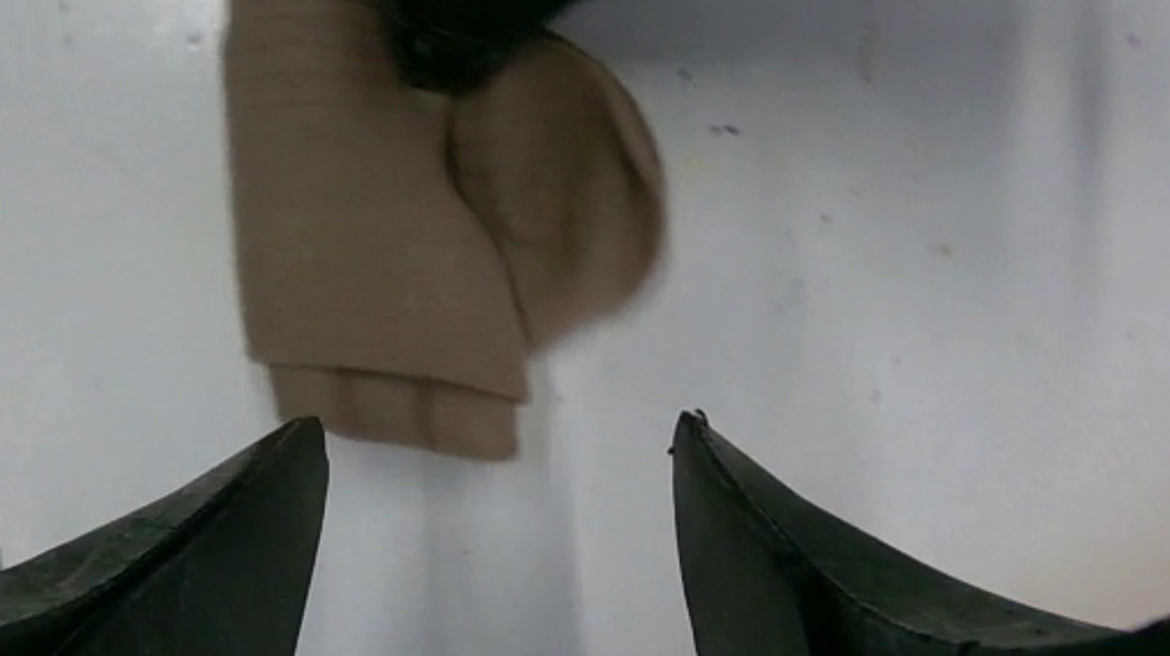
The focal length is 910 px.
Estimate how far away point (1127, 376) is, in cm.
23.3
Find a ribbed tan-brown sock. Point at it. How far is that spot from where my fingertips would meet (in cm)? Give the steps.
Where the fingertips would meet: at (495, 441), depth ~ 14.9 cm
Ribbed tan-brown sock: at (374, 281), depth ~ 18.0 cm
Forward = object depth - fingertip depth = 18.0 - 14.9 = 3.1 cm
Right of the fingertips ~ -2.5 cm
Down from the fingertips ~ -2.8 cm
Distance = sqrt(forward**2 + right**2 + down**2) = sqrt(3.1**2 + (-2.5)**2 + (-2.8)**2) = 4.9 cm
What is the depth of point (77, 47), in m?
0.197
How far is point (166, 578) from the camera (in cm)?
8.7
